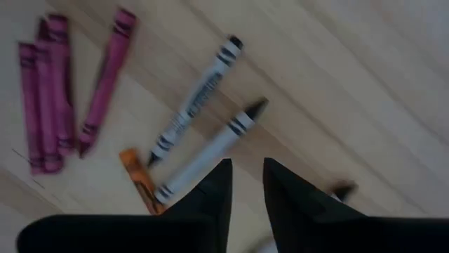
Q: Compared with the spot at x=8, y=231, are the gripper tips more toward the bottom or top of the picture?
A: Top
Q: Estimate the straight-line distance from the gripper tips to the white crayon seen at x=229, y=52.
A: Approximately 2.4 inches
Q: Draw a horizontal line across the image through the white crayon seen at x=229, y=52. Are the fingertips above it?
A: No
